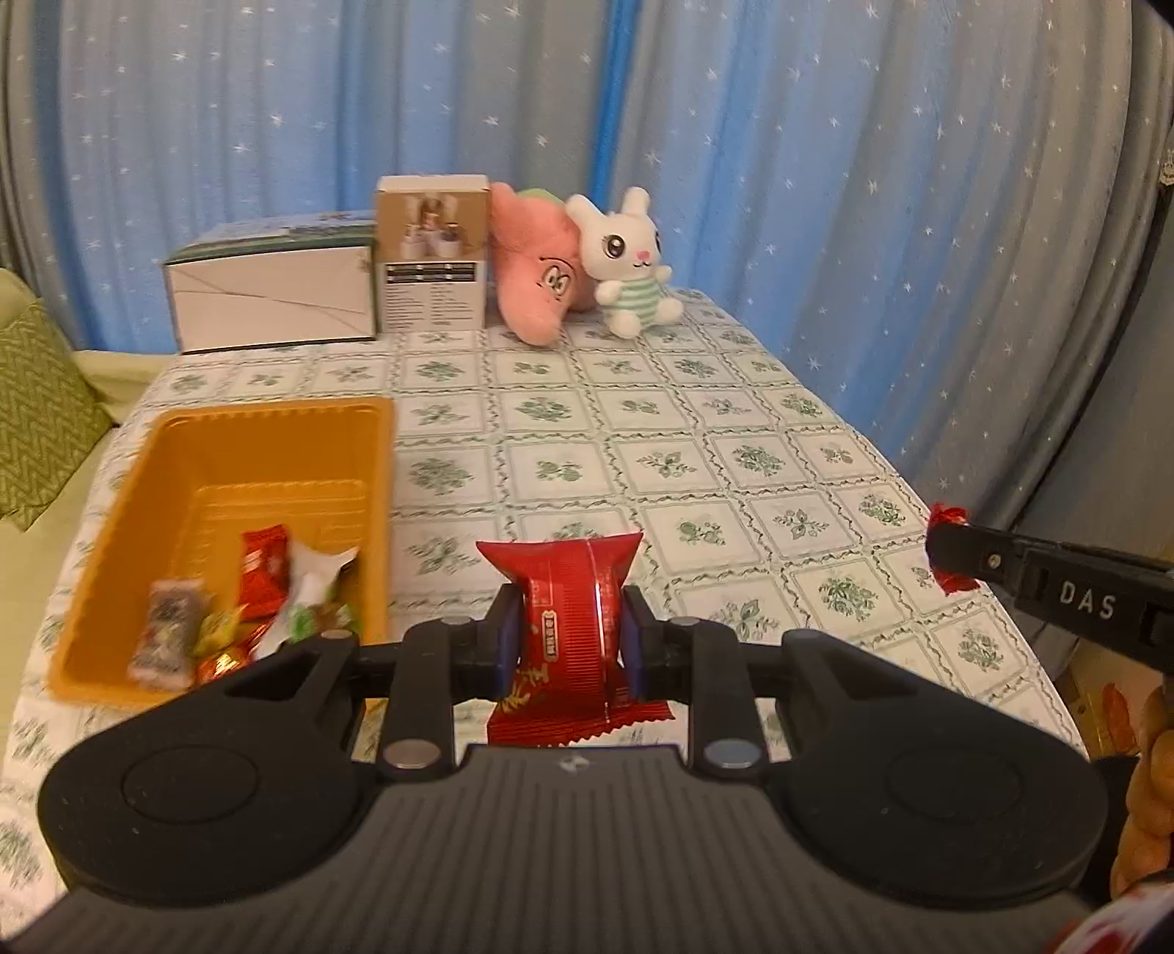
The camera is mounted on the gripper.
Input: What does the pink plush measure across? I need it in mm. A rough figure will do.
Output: 110 mm
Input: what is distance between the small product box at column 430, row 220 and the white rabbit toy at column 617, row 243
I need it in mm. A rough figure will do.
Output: 224 mm
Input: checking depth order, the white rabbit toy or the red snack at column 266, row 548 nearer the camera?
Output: The red snack
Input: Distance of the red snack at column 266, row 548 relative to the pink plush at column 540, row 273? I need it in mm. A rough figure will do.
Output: 465 mm
